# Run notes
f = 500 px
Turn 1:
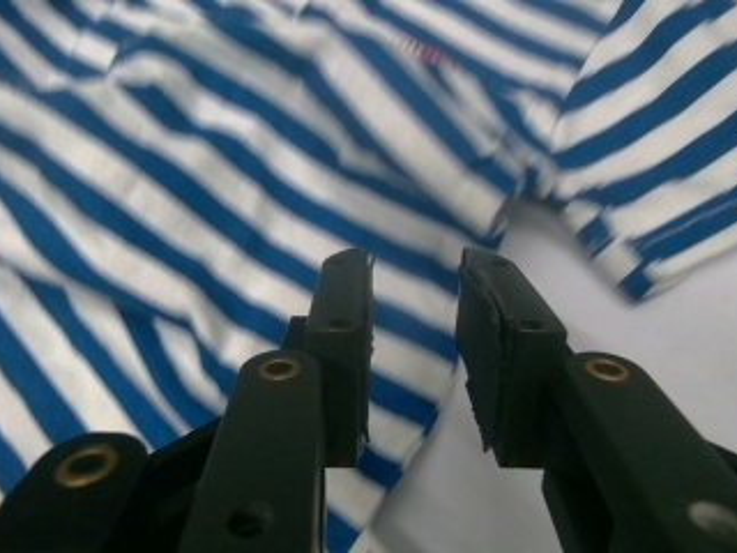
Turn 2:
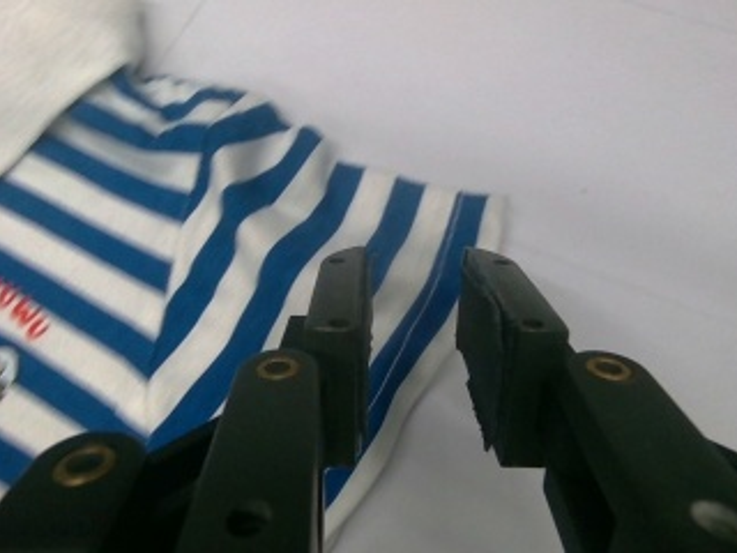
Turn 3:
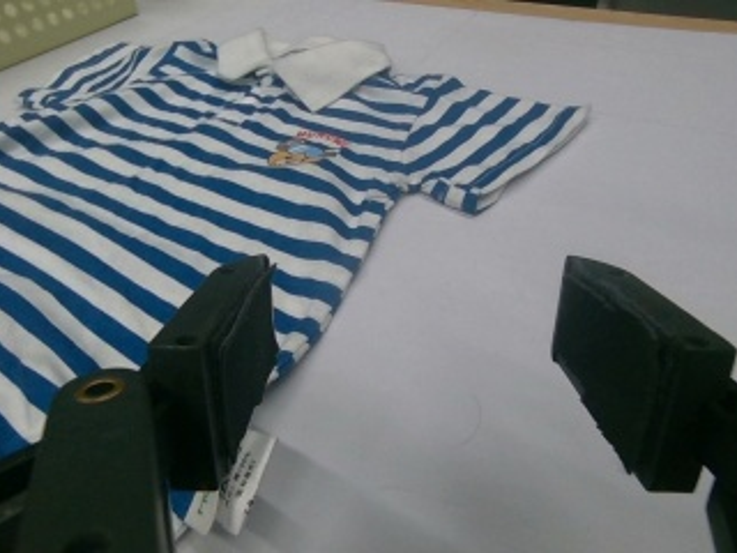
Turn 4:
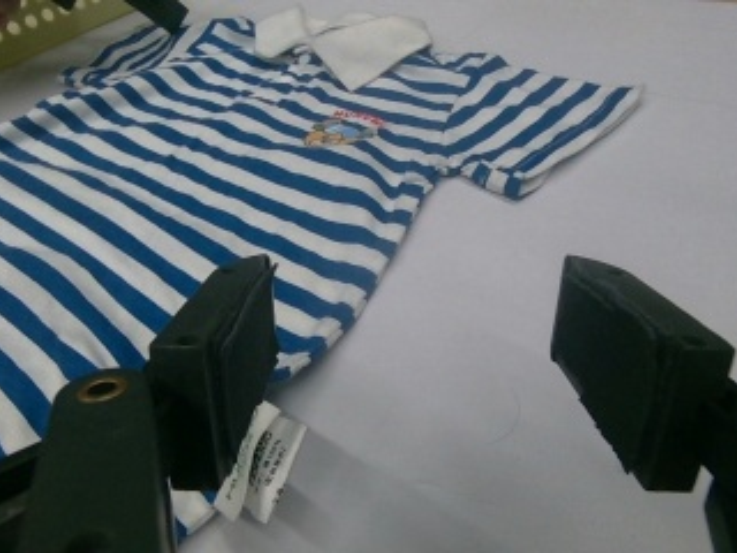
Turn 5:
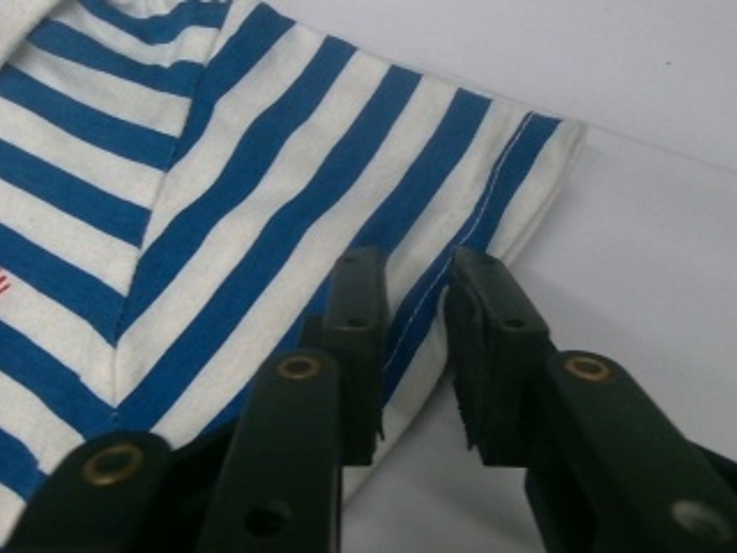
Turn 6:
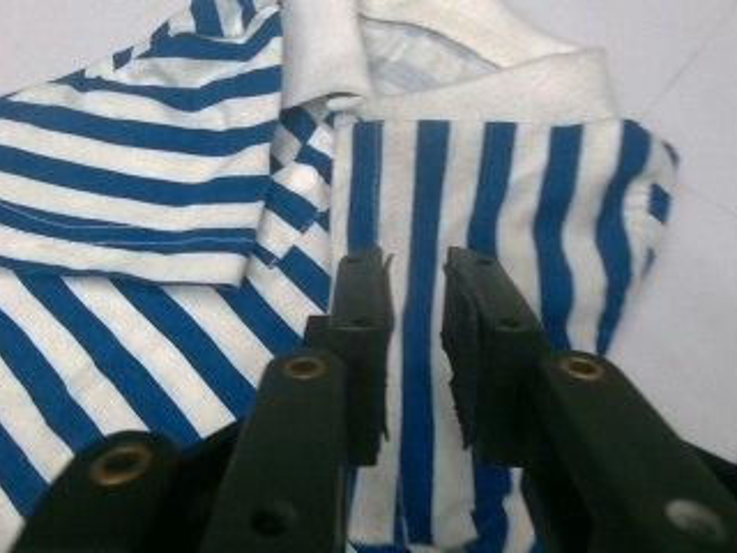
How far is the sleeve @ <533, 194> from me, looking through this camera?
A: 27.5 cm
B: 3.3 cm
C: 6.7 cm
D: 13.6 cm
D

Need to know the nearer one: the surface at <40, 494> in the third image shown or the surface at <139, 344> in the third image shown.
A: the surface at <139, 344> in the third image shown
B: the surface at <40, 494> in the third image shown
B

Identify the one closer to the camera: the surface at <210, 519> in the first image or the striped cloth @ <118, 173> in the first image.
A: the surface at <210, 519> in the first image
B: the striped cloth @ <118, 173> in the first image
A

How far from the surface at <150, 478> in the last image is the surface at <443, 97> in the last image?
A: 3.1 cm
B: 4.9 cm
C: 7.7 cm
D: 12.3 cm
D

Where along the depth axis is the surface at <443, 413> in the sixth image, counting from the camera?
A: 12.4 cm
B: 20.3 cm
A

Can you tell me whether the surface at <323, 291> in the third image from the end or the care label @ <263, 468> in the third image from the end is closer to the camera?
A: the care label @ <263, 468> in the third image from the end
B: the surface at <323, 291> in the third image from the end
A

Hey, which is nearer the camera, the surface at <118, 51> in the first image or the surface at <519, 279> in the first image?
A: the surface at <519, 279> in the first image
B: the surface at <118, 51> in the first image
A

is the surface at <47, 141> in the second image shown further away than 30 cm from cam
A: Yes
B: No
B

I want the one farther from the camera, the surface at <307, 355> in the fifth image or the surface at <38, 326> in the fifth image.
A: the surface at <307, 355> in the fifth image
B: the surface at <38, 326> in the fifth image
B

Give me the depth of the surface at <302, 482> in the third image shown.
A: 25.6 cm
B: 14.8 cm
B

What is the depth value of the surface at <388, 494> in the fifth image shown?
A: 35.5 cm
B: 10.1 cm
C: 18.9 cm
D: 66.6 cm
B

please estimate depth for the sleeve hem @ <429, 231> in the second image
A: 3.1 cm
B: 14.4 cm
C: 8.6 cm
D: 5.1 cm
B

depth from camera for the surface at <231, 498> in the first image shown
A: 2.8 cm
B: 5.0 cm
B

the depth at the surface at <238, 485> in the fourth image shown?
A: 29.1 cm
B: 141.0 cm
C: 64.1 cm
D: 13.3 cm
D

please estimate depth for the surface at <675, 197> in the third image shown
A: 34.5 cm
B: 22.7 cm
B

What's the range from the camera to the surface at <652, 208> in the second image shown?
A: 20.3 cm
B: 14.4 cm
B

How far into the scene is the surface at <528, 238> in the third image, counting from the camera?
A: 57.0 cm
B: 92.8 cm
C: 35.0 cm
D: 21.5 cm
D

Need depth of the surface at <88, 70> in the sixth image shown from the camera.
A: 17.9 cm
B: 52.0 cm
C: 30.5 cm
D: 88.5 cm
A

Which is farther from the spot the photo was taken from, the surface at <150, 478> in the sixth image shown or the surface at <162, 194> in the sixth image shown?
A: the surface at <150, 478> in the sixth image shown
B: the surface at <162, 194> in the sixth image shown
B

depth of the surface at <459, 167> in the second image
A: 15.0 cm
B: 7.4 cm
A

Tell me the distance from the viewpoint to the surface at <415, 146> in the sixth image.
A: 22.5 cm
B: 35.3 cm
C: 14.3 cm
C

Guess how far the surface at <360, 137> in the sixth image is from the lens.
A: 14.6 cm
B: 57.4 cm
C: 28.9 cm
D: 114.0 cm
A

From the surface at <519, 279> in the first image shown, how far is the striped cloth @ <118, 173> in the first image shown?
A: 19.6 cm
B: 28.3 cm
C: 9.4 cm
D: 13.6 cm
D

